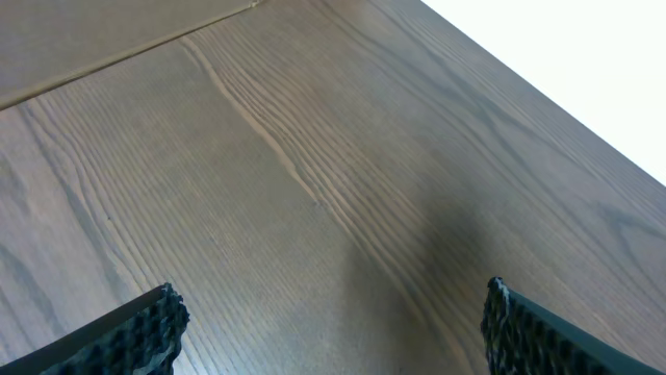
The spot at pixel column 566, row 144 nearer to the lens than the spot at pixel column 559, row 352?
No
20cm — is the spot at pixel column 643, row 221 closer than that to the camera?
No
How far is the spot at pixel column 280, row 34 from me, looking through this camera in centimeters?
45.4cm
Checking: how far is the spot at pixel column 118, row 359 from the spot at pixel column 566, row 144 in centimeters?
50.1cm
Give me the range from the camera to the spot at pixel column 451, row 106. Answer in centimeters.
43.2cm
